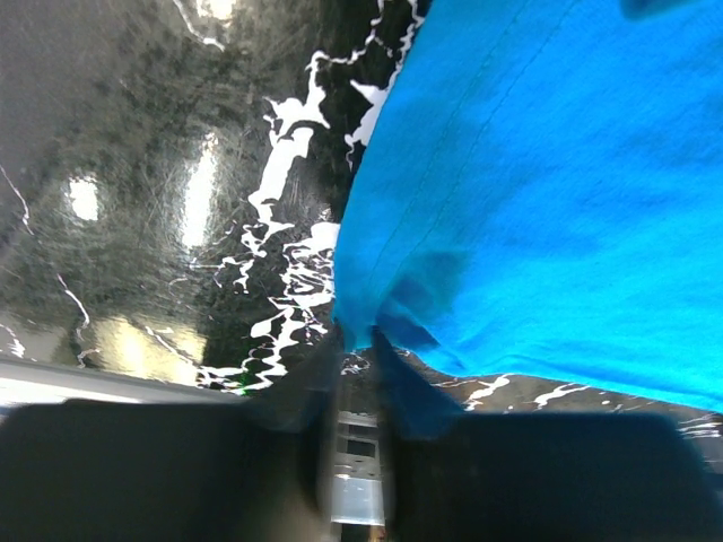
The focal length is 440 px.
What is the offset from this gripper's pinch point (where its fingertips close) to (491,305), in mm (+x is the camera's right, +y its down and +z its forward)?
(42, -10, -12)

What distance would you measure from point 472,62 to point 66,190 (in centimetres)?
10.3

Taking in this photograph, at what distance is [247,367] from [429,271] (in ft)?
0.381

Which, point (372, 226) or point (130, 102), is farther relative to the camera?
point (372, 226)

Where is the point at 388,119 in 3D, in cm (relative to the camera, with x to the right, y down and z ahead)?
(0.5, -3.2, 9.0)

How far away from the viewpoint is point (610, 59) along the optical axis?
7.5cm

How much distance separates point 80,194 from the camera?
4.45 inches

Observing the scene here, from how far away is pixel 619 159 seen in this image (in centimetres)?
9.2

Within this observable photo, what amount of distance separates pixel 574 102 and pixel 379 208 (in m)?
0.048

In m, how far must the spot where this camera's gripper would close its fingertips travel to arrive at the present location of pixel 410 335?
0.019

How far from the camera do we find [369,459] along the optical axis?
33.1 cm

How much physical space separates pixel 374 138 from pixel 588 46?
42 mm

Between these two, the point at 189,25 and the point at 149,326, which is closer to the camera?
the point at 189,25

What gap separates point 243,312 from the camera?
16.1cm

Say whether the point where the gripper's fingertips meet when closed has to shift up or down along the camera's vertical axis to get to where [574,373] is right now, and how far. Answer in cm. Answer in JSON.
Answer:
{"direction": "down", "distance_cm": 2.1}

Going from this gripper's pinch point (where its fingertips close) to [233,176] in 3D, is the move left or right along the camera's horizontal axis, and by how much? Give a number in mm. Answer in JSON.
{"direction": "left", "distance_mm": 29}

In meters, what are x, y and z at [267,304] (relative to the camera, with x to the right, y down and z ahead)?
(-0.034, 0.010, 0.156)

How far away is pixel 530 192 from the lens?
100 millimetres

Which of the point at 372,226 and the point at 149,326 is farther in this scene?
the point at 149,326

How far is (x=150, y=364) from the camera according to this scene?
20.8 centimetres

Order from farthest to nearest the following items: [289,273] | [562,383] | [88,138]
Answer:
[562,383] → [289,273] → [88,138]

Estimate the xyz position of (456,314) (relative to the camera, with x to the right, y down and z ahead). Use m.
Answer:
(0.031, 0.013, 0.144)

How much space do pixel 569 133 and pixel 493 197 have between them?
0.069ft

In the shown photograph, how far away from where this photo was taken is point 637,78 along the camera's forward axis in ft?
0.255

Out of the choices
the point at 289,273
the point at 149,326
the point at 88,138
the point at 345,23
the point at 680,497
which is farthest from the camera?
the point at 149,326

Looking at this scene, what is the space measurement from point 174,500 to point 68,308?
6.65 inches

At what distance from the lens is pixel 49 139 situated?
98mm
